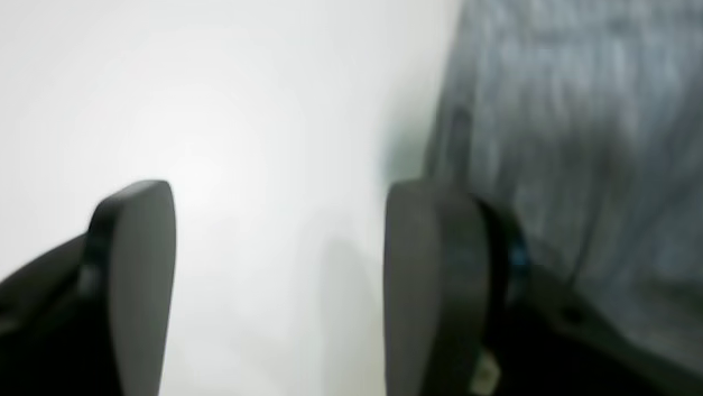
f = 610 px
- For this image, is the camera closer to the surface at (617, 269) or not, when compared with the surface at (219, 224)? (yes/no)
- Yes.
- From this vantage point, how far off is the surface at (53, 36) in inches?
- Close to 7.7in.
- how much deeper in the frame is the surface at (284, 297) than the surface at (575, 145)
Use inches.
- 1.1in.
